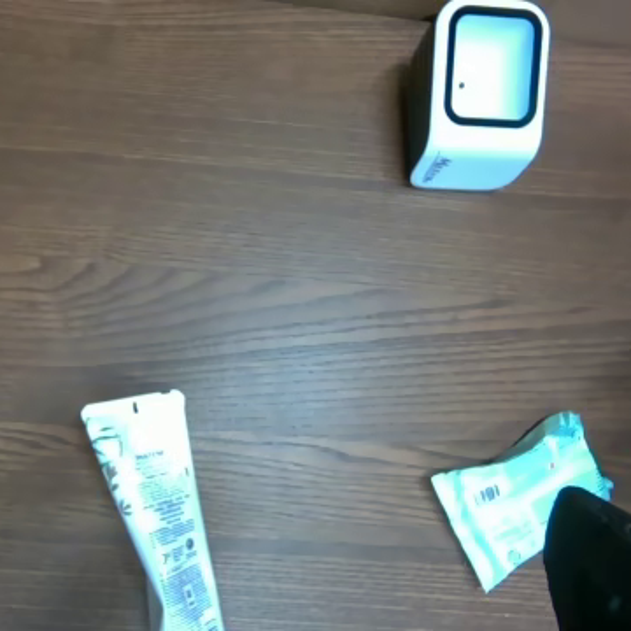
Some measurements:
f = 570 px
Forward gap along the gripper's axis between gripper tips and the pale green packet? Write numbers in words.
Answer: Twenty-four centimetres
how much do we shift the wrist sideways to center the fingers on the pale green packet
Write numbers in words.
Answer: Right eighteen centimetres
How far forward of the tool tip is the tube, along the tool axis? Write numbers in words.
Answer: Twenty-four centimetres
